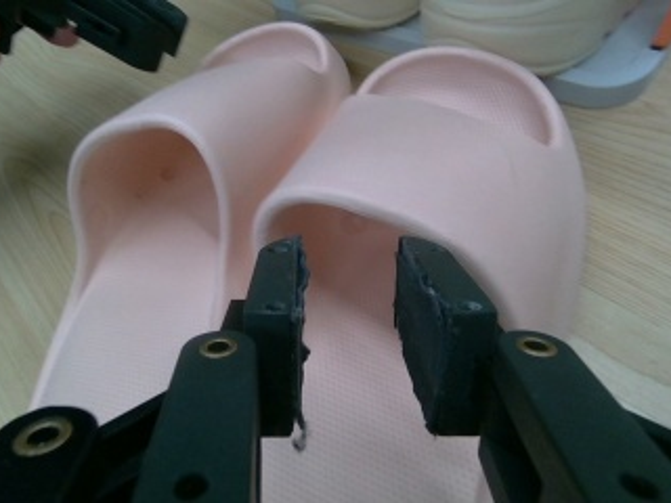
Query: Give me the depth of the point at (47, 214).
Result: 0.277 metres
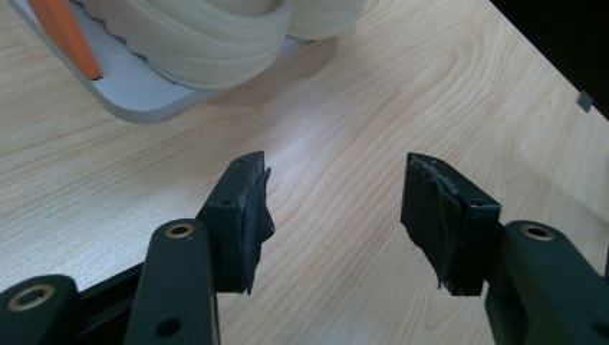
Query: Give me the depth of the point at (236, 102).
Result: 0.209 metres
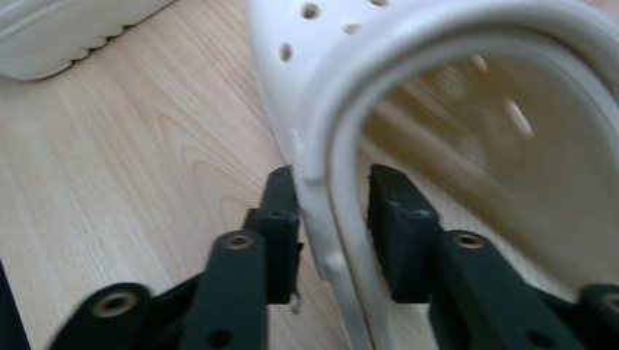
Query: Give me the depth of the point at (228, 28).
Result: 0.221 metres
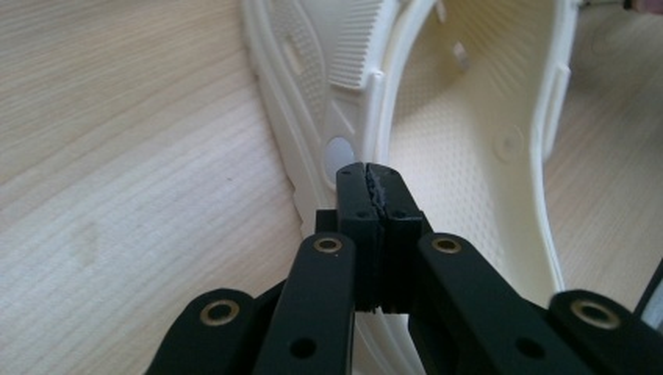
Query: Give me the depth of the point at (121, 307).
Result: 0.129 metres
